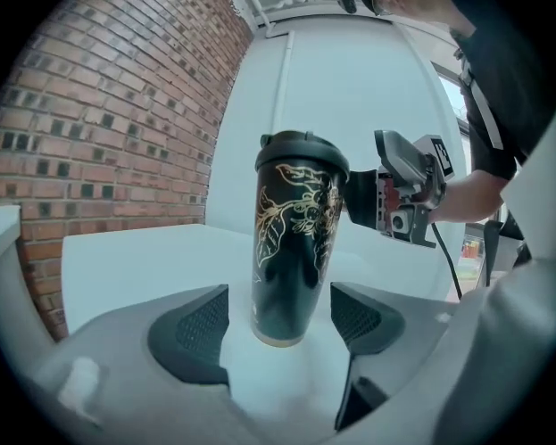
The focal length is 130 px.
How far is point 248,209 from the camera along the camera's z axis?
0.66 meters

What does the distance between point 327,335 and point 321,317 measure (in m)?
0.03

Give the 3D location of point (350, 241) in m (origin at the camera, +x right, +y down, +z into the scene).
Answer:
(0.306, 0.081, 0.528)

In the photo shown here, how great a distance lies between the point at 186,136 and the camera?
1.704 feet

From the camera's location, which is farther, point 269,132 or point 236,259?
point 269,132

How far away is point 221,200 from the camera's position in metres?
0.72

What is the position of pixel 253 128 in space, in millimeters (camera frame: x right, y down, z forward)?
(-137, -508, 635)

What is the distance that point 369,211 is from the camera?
0.18 meters

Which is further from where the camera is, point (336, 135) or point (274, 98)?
point (274, 98)

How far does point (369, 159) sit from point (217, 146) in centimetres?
81.9

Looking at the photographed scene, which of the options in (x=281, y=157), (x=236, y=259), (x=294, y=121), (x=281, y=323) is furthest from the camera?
(x=294, y=121)

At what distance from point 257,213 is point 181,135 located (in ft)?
2.36

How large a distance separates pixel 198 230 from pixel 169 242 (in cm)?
21.2

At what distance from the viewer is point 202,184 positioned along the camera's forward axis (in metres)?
0.70

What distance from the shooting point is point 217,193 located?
725 millimetres

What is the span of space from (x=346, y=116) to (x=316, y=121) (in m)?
0.15

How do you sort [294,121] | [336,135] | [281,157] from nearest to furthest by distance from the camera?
[281,157]
[336,135]
[294,121]

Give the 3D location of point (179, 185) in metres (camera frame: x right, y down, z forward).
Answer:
(-0.483, -0.182, 0.565)

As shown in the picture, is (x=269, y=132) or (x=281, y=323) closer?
(x=281, y=323)

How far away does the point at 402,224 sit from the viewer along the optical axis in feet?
0.43

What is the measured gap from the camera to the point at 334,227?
0.10 metres

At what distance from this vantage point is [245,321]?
0.15 metres

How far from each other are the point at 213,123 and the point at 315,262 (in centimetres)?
92.8
